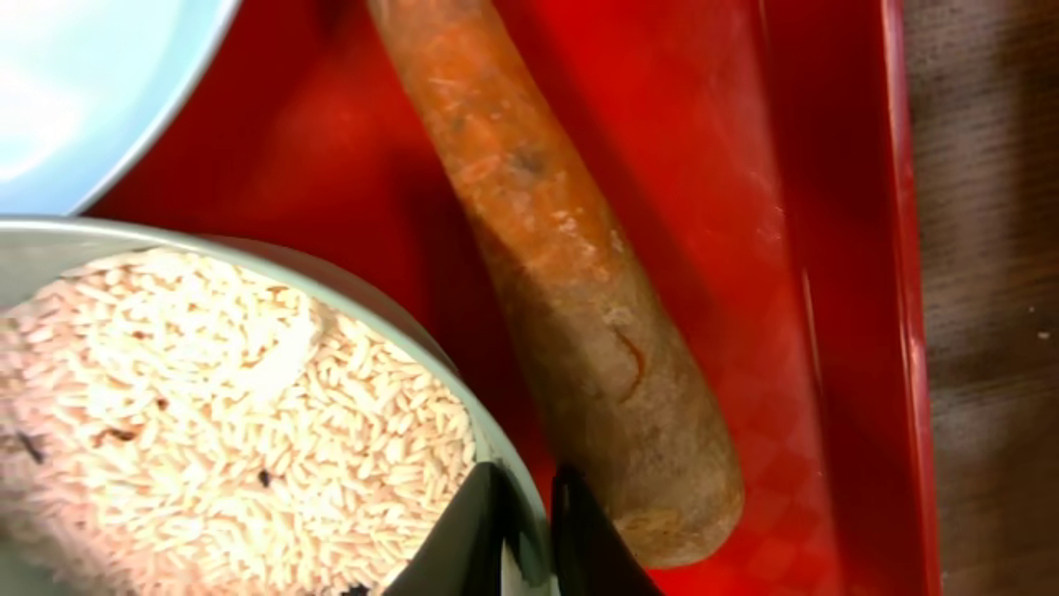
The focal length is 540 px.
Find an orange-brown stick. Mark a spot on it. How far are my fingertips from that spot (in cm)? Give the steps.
Where the fingertips would meet: pixel (525, 489), depth: about 9.5 cm
Orange-brown stick: pixel (626, 404), depth: about 8.8 cm
Ahead = object depth - fingertip depth = 8.8 - 9.5 = -0.7 cm
Right of the fingertips: about 1.7 cm
Down from the fingertips: about -1.6 cm
Straight-line distance = sqrt(ahead^2 + right^2 + down^2) = sqrt((-0.7)^2 + 1.7^2 + (-1.6)^2) = 2.4 cm
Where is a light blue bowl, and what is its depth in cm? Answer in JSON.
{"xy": [105, 58], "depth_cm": 8.7}
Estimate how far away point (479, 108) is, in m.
0.08
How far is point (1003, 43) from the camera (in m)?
0.11
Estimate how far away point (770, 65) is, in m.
0.10
